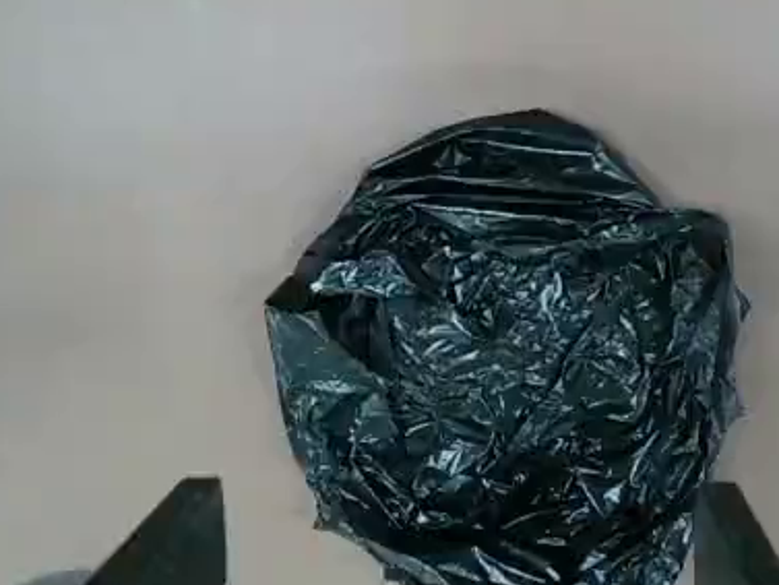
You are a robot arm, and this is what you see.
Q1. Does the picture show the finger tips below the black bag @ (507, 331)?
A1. yes

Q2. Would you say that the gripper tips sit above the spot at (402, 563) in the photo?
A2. yes

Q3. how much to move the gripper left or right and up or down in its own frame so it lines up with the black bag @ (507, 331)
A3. right 0.1 cm, down 7.2 cm

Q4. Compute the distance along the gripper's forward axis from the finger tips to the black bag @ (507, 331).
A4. 41.6 cm

